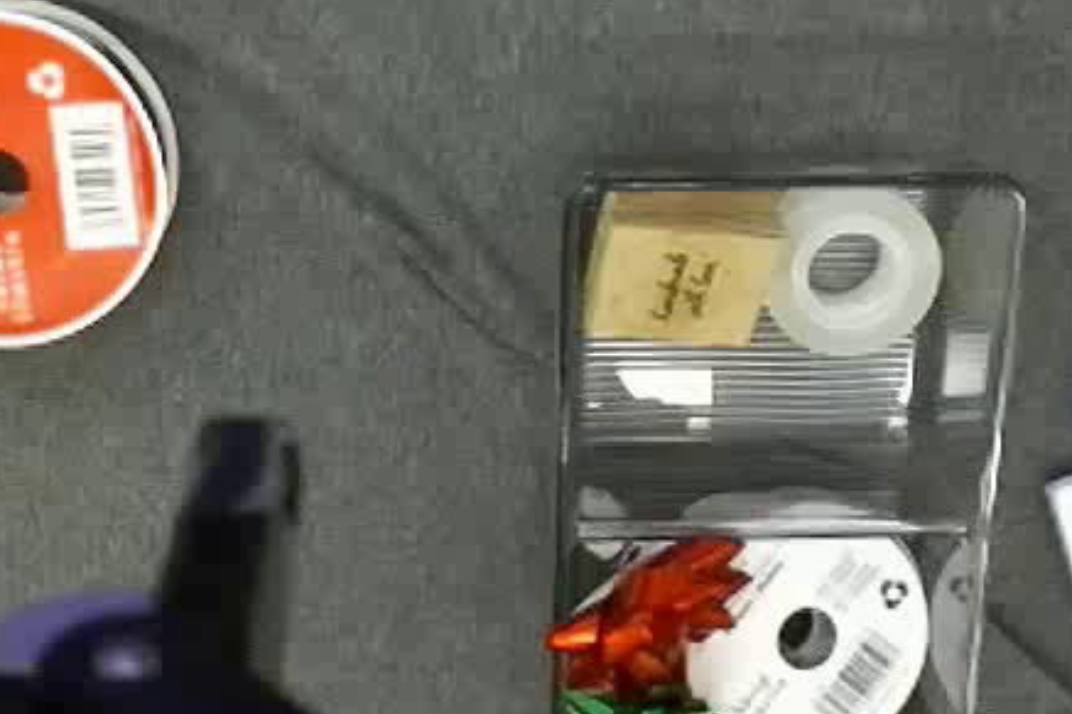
A grasp on the tape roll at (842,322) requires a jaw opening of about 5 centimetres.
The depth of the tape roll at (842,322) is 56 centimetres.
